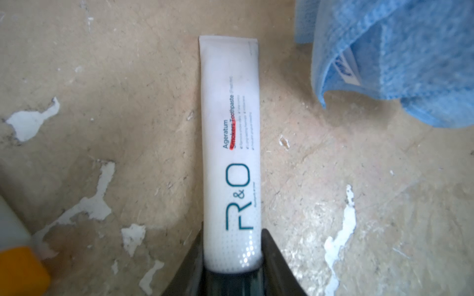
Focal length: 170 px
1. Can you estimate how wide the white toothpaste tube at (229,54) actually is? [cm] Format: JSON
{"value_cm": 3.3}
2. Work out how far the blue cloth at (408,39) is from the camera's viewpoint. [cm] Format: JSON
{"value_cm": 7.2}
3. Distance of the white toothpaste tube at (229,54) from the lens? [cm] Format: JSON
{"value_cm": 12.5}
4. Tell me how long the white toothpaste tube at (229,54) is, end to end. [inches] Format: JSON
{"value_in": 5.8}
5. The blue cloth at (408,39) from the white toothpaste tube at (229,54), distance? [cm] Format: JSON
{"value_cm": 9.8}
